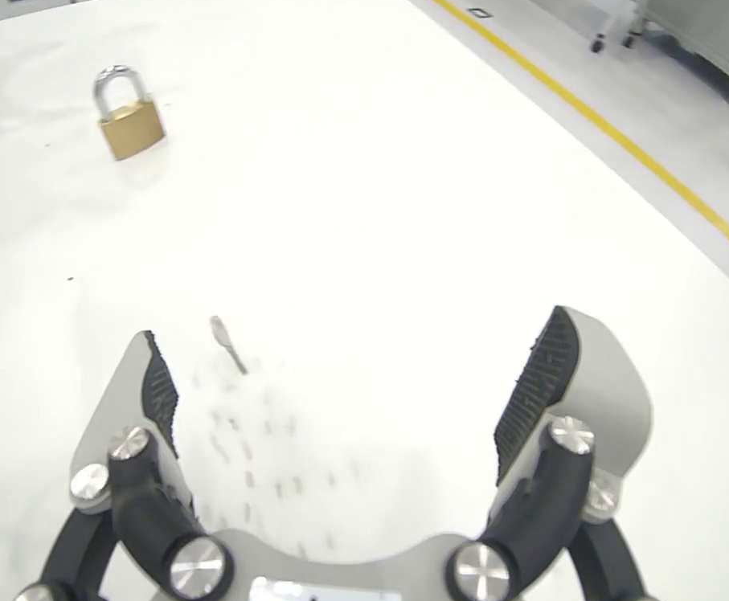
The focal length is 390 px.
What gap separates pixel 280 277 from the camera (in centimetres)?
24.8

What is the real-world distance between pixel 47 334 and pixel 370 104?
32.4cm

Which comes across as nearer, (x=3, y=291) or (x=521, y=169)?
(x=3, y=291)

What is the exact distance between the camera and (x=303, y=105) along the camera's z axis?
1.133 ft

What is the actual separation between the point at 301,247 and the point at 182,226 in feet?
0.280

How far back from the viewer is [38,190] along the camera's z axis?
10.00 inches

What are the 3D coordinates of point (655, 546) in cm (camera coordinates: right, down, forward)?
(15.4, 12.9, 20.4)

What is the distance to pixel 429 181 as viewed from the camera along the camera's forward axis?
0.318m

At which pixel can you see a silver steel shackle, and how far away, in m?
(99, 96), 0.271 m

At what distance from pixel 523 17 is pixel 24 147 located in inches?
109.12

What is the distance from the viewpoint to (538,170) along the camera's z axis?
0.351 metres

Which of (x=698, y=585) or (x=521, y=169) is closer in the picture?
(x=698, y=585)

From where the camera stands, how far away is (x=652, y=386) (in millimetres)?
254

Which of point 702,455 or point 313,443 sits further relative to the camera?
point 702,455

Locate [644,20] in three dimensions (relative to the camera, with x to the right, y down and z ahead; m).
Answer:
(1.692, -1.685, 2.345)

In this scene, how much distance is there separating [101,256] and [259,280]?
0.358ft

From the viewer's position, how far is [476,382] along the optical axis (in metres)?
0.234

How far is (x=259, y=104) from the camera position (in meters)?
0.337
